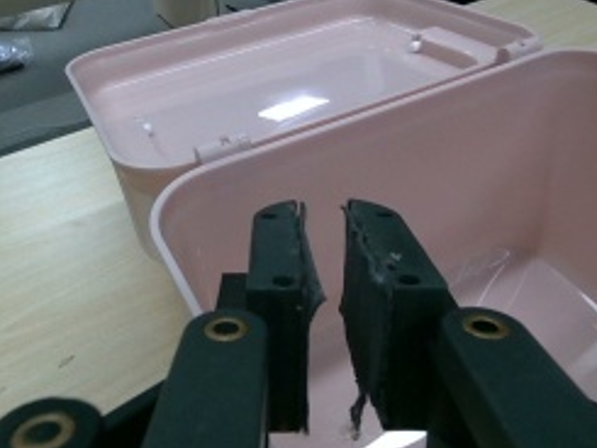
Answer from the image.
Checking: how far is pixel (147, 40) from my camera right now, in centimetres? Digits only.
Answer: 30.8
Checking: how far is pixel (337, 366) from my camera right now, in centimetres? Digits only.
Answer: 27.0
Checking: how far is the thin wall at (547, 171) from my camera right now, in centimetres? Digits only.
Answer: 28.2
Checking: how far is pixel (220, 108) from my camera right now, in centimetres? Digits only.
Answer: 28.7
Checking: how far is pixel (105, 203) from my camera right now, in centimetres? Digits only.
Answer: 35.7
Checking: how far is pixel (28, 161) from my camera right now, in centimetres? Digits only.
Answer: 39.0
